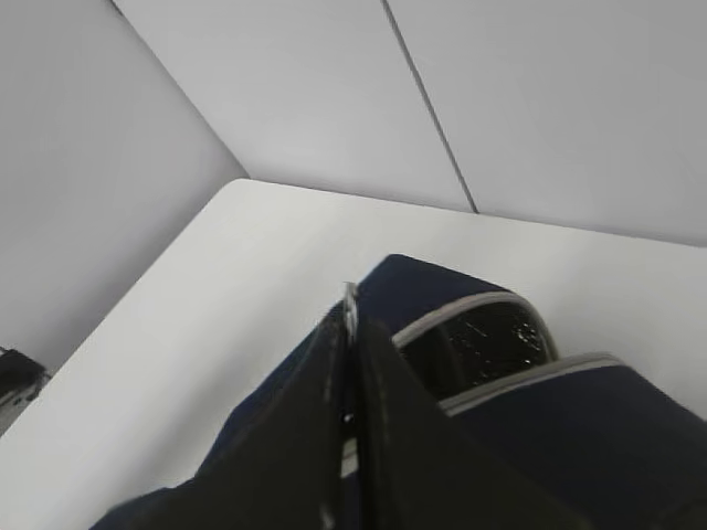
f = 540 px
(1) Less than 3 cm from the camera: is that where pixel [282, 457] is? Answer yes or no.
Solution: no
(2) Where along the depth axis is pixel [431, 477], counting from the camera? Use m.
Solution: Along the camera's viewing axis, pixel [431, 477] is 0.07 m out.
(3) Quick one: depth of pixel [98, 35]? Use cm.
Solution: The estimated depth of pixel [98, 35] from the camera is 63 cm.
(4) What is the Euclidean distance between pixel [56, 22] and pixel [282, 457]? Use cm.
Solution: The segment joining pixel [56, 22] and pixel [282, 457] has a length of 67 cm.
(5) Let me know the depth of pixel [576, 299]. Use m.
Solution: Pixel [576, 299] is at a depth of 0.39 m.
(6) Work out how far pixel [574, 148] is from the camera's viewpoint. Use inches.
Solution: Pixel [574, 148] appears at a camera distance of 14 in.
